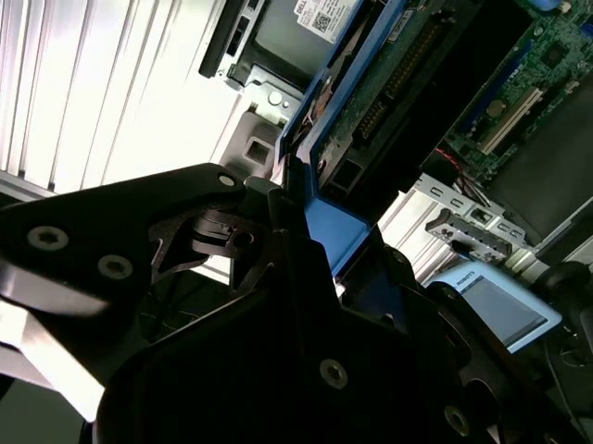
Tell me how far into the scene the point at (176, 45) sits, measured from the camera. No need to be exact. about 41 centimeters
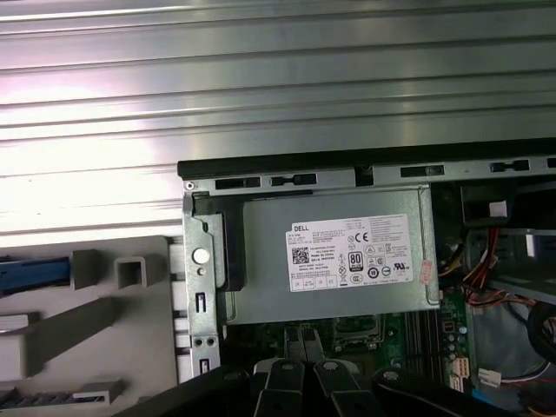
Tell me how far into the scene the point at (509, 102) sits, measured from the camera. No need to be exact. about 38 centimeters
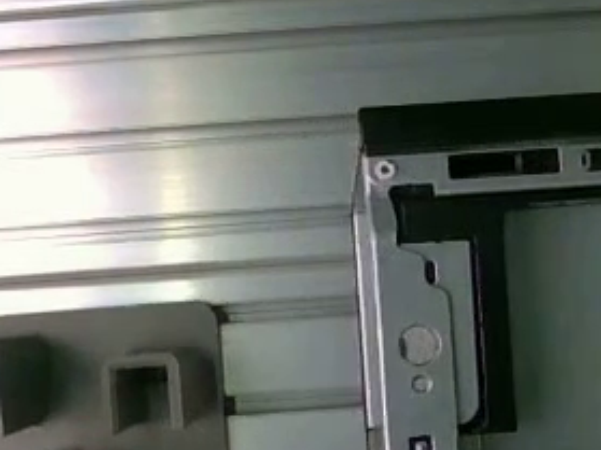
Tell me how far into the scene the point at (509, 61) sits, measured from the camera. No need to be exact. about 38 centimeters
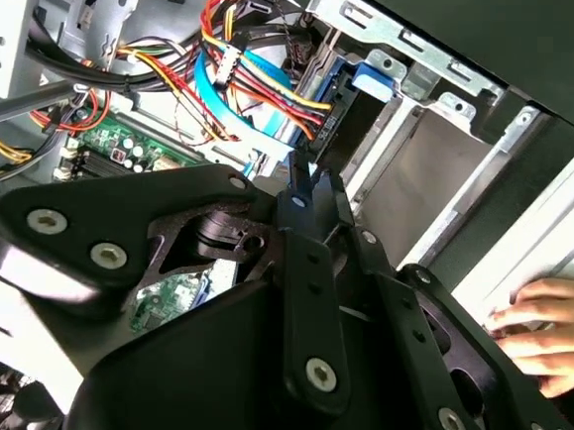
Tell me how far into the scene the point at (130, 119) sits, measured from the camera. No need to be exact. about 32 centimeters
